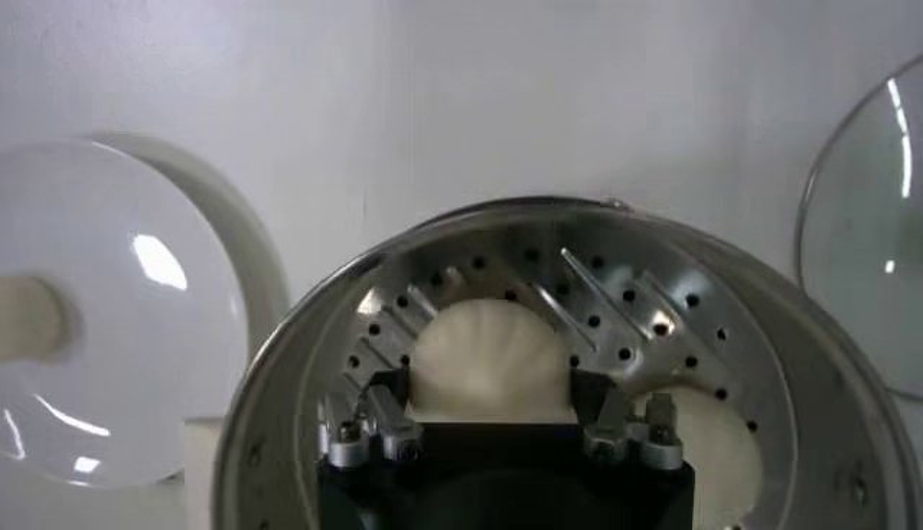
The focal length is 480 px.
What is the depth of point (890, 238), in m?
0.377
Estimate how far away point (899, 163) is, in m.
0.368
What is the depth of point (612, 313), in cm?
25.4
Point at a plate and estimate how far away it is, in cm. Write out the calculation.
Position in the image: (107, 234)
Edges: (124, 154), (124, 486)
Span in the image = 486 − 154 = 332 px
Actual span ≈ 30.7 cm
Distance = focal length × actual span ÷ span in the image = 480 × 30.7 ÷ 332 = 44.4 cm
